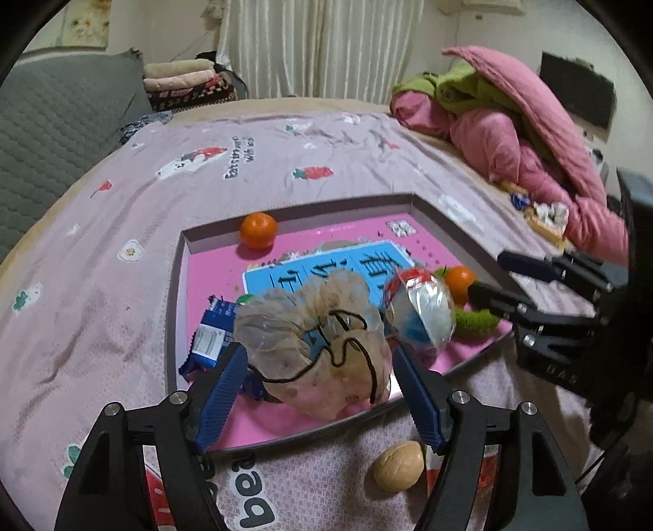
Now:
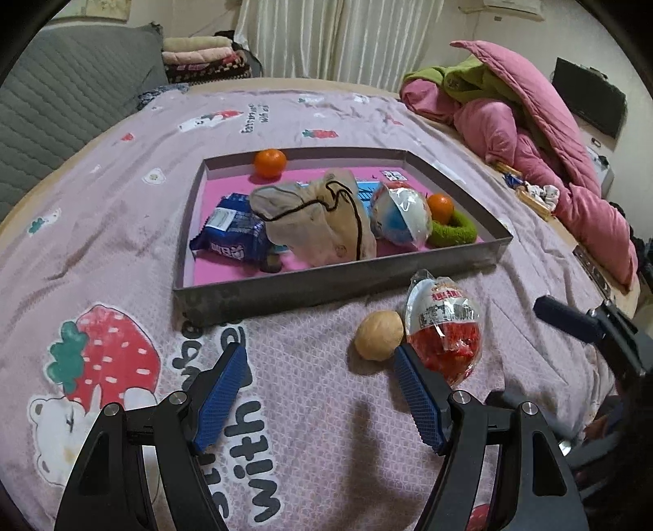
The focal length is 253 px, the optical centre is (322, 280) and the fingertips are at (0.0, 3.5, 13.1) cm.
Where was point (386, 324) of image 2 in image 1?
[407, 467]
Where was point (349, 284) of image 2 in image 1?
[364, 417]
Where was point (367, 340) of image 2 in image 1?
[386, 481]
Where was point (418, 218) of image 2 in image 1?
[443, 326]
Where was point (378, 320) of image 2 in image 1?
[398, 461]
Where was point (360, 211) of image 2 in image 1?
[377, 352]
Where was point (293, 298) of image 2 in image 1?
[306, 439]
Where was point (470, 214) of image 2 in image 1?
[489, 276]
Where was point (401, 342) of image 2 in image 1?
[421, 476]
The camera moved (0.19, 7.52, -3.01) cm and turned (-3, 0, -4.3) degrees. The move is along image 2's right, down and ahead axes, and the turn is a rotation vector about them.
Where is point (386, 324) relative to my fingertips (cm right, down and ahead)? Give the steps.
Same point in image 1: (407, 467)
Lens distortion: too large to triangulate
Depth ≈ 14.3 cm
Right of the camera = (x - centre x) * depth / focal length = (386 - 322) * 14.3 / 253 = 3.6 cm
Down from the camera = (y - centre y) * depth / focal length = (324 - 280) * 14.3 / 253 = 2.5 cm
From the fingertips = (right, down, depth) - fingertips = (3.6, 2.5, 14.3) - (0.0, 3.5, 13.1) = (3.6, -1.0, 1.2) cm
Would the fingertips close on that exact spot? maybe
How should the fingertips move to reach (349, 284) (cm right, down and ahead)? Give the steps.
Same point in image 1: (364, 417)
Lens distortion: too large to triangulate
Depth ≈ 16.9 cm
Right of the camera = (x - centre x) * depth / focal length = (349 - 322) * 16.9 / 253 = 1.8 cm
Down from the camera = (y - centre y) * depth / focal length = (284 - 280) * 16.9 / 253 = 0.3 cm
From the fingertips = (right, down, depth) - fingertips = (1.8, 0.3, 16.9) - (0.0, 3.5, 13.1) = (1.8, -3.2, 3.8) cm
Would the fingertips close on that exact spot? no
